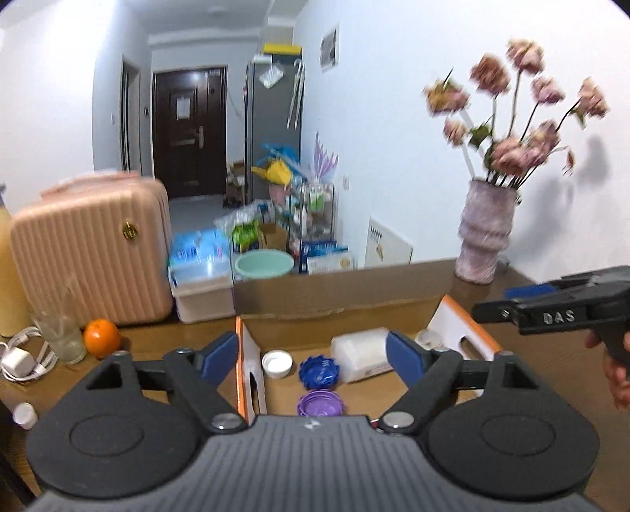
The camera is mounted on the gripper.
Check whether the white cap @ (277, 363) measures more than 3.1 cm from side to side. Yes
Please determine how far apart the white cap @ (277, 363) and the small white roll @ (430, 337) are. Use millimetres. 234 mm
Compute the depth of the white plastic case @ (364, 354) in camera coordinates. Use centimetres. 37.1 cm
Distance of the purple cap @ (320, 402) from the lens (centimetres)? 32.2 cm
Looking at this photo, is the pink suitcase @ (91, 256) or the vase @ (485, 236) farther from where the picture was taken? The vase
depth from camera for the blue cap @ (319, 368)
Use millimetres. 371 mm
